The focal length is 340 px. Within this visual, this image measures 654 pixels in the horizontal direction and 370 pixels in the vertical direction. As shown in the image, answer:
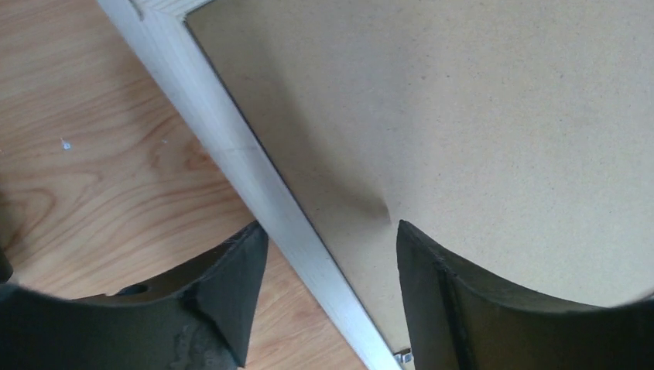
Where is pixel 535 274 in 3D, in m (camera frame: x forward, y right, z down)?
(0.205, 0.131, 0.056)

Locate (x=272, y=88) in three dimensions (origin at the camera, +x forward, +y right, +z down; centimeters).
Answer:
(12.9, -2.1, -3.7)

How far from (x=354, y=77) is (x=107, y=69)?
8.8 centimetres

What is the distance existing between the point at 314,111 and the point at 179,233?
7.8 cm

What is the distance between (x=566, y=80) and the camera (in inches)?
6.14

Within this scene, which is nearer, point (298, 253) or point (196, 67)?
point (196, 67)

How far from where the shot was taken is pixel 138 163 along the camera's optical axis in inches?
5.06

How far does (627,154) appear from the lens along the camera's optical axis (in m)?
0.182

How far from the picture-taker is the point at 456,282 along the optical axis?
81mm

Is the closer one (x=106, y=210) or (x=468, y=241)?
(x=106, y=210)

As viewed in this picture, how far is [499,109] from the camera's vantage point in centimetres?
15.4

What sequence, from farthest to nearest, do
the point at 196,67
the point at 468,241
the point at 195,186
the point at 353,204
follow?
the point at 468,241 > the point at 353,204 > the point at 195,186 > the point at 196,67

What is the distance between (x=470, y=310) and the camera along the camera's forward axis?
0.071 meters

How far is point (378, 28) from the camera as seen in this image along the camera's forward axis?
12.8 centimetres

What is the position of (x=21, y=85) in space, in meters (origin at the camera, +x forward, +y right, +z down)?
(0.109, -0.099, -0.032)

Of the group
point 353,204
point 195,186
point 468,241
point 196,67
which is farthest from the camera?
point 468,241

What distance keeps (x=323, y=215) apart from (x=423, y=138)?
58 mm

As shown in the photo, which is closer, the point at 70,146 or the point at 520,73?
the point at 70,146

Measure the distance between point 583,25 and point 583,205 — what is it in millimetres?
99

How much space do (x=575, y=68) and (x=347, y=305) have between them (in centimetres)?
16.3

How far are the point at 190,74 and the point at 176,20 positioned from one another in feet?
0.056

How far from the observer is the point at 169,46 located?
0.365 feet

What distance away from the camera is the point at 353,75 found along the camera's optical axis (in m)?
0.134
